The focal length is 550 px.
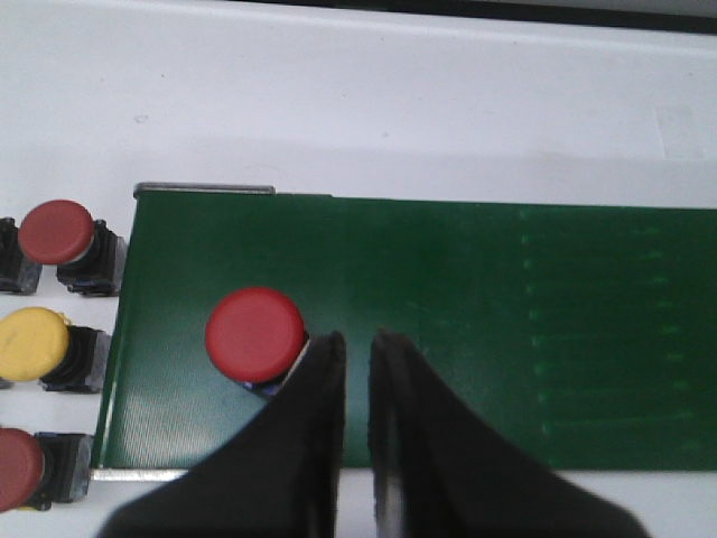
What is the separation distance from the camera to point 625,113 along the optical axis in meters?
0.438

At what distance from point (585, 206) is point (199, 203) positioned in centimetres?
22.4

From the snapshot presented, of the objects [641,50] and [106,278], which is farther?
[641,50]

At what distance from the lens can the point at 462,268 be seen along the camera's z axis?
308 mm

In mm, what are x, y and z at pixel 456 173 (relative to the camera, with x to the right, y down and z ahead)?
(72, -53, 409)

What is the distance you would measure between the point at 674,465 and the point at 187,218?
285 mm

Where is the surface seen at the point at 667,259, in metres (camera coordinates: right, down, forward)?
(0.176, 0.009, 0.316)

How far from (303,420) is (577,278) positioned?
26.4 centimetres

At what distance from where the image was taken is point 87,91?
0.417m

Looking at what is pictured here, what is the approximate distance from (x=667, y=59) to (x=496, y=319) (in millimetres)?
311

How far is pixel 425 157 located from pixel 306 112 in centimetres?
9.7

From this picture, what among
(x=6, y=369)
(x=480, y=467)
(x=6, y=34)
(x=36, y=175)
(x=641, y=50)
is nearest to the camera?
(x=480, y=467)

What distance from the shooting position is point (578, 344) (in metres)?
0.296

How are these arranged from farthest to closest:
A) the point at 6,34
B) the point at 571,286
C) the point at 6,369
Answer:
1. the point at 6,34
2. the point at 571,286
3. the point at 6,369

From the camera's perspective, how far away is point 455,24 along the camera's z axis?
461mm

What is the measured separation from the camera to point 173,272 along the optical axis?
0.298m

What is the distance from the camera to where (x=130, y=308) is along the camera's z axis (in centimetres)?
28.9

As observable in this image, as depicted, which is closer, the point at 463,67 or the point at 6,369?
the point at 6,369

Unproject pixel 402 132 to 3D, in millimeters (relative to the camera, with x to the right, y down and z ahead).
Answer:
(33, -85, 420)

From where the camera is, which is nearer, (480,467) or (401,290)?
(480,467)

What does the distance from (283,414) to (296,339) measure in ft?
0.547

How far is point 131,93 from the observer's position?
41.8 cm

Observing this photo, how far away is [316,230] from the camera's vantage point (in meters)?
0.311
